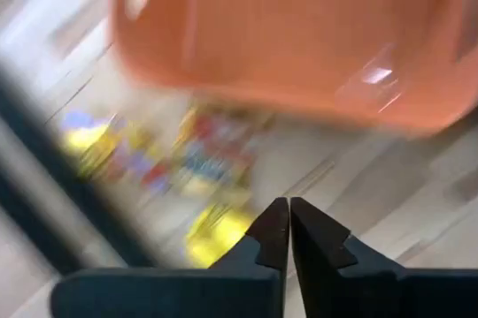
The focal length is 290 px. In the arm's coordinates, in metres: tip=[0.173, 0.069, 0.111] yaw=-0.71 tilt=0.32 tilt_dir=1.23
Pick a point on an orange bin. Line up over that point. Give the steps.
Orange bin: pixel (363, 62)
Going straight down, the gripper lands at: (297, 177)
Error right in the image ≈ 0.050 m
Error up in the image ≈ 0.088 m
Image right, in the arm's axes = (cos(yaw), sin(yaw)) = (cos(-0.71), sin(-0.71)) = (0.758, -0.652)
Image up, in the arm's axes = (-sin(yaw), cos(yaw)) = (0.652, 0.758)
Move = error right × image right + error up × image up = 0.050 × (0.758, -0.652) + 0.088 × (0.652, 0.758) = (0.095, 0.034) m
Target = tip + move = (0.173, 0.069) + (0.095, 0.034) = (0.268, 0.103) m
Length of the move = √(0.095² + 0.034²) = 0.101 m
Lined up before moving (within 0.02 m)? 0.101 ≥ 0.02, so no
